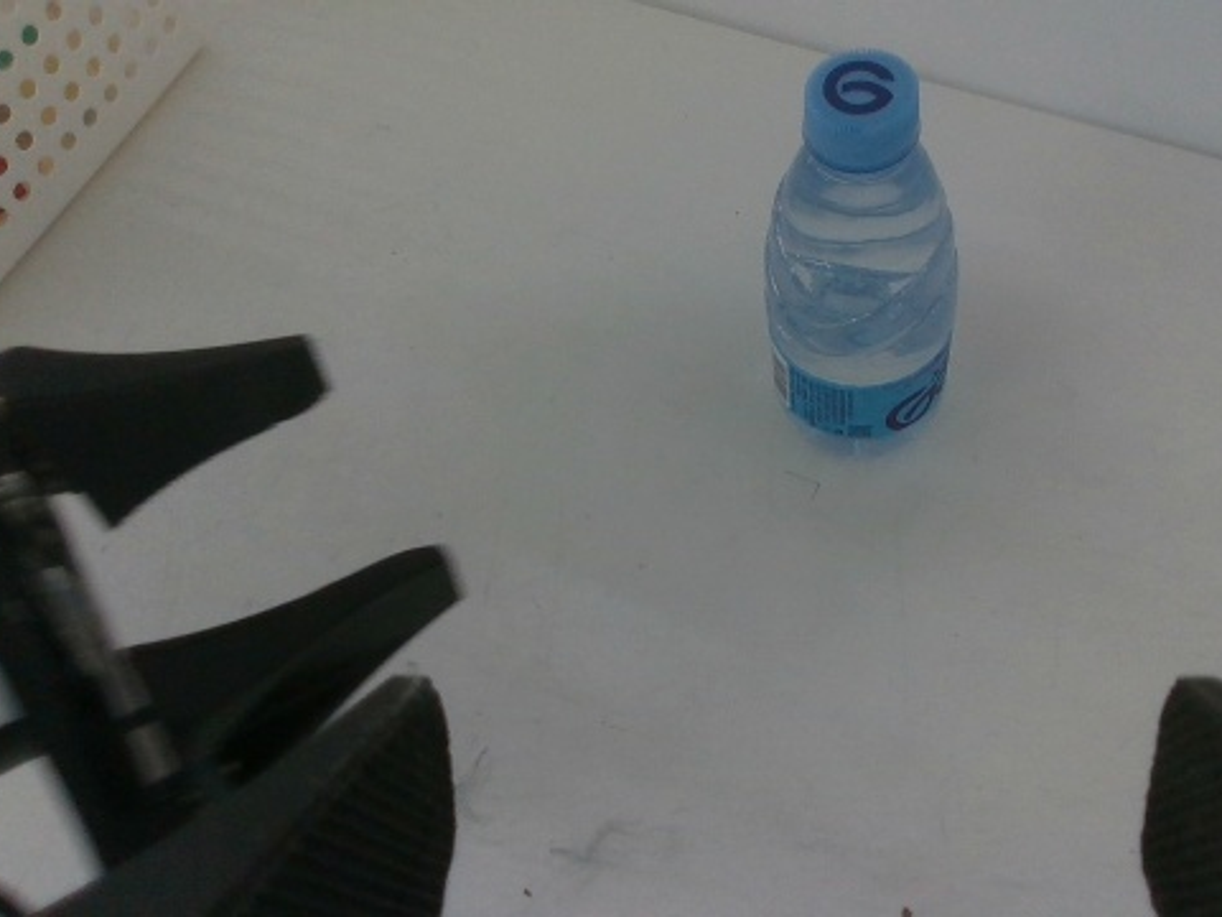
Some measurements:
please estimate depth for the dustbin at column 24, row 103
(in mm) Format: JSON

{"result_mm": 497}

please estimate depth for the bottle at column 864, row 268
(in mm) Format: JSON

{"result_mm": 356}

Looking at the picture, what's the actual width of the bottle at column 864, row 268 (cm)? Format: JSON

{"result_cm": 6}

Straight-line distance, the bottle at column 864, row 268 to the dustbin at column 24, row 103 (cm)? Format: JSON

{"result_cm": 38}

